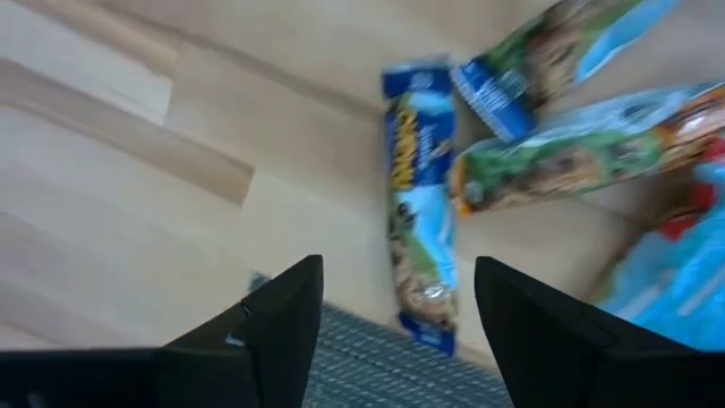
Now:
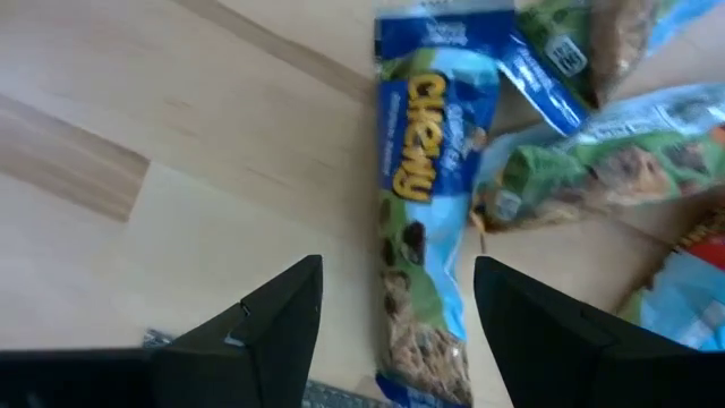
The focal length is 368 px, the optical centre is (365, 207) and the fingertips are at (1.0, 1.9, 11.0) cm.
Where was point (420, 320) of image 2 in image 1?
[416, 270]
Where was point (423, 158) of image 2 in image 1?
[406, 162]
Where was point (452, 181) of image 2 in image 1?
[426, 177]
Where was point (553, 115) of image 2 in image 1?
[503, 127]
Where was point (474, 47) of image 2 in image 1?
[435, 90]
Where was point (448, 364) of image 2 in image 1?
[439, 303]
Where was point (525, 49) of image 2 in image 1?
[485, 81]
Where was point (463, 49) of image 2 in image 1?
[429, 91]
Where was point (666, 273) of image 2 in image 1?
[638, 247]
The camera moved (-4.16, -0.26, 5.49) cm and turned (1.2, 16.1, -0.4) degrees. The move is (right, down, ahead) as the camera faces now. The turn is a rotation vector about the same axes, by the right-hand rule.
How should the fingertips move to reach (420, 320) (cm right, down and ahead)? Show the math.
In image 1: (416, 270)
Lens distortion: small
Corrected for the turn = (416, 270) rotated by (-1.2, -16.1, 0.4) degrees = (311, 278)
Shift in x = 311 - 420 = -109 px
Pixels from centre = 311 - 365 = -54 px
Depth = (focal length * move right - pixels from centre * move ahead) / shift = (368 * (-4.16) - (-54) * 5.49) / (-109) = (-1530.88 - (-296.46)) / (-109) = -1234.42 / (-109) = 11.3 cm
Right of the camera = (x - centre x) * depth / focal length = (420 - 365) * 11.3 / 368 = 1.7 cm
Down from the camera = (y - centre y) * depth / focal length = (320 - 207) * 11.3 / 368 = 3.5 cm
From the fingertips = (right, down, depth) - fingertips = (1.7, 3.5, 11.3) - (1.0, 1.9, 11.0) = (0.7, 1.6, 0.3) cm
If I closed now, would that point be between the fingertips? maybe
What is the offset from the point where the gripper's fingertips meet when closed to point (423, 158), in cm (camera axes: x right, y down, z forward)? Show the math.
In image 1: (406, 162)
Lens distortion: small
Corrected for the turn = (406, 162) rotated by (-1.2, -16.1, 0.4) degrees = (302, 169)
Shift in x = 302 - 423 = -121 px
Pixels from centre = 302 - 365 = -63 px
Depth = (focal length * move right - pixels from centre * move ahead) / shift = (368 * (-4.16) - (-63) * 5.49) / (-121) = (-1530.88 - (-345.87)) / (-121) = -1185.01 / (-121) = 9.8 cm
Right of the camera = (x - centre x) * depth / focal length = (423 - 365) * 9.8 / 368 = 1.5 cm
Down from the camera = (y - centre y) * depth / focal length = (158 - 207) * 9.8 / 368 = -1.3 cm
From the fingertips = (right, down, depth) - fingertips = (1.5, -1.3, 9.8) - (1.0, 1.9, 11.0) = (0.5, -3.2, -1.2) cm
If I closed now, would that point be between the fingertips? no
